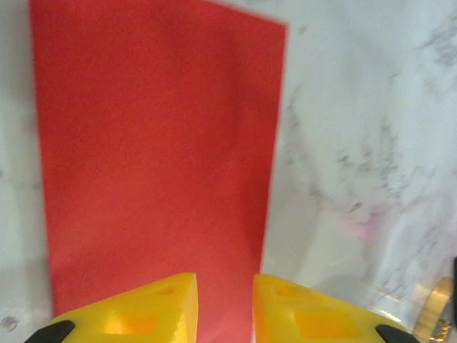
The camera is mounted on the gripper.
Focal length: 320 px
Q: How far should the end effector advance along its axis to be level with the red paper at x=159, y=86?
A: 1.5 inches
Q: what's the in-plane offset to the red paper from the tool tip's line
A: 0.9 inches left; 2.0 inches up
